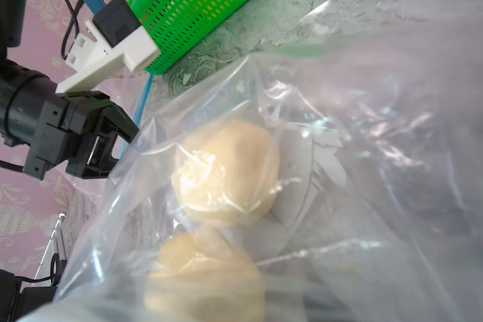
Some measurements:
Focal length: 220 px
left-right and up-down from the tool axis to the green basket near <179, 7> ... Left 2 in; up 5 in.
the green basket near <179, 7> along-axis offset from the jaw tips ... 10 in.
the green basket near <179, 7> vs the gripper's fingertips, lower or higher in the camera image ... Higher.
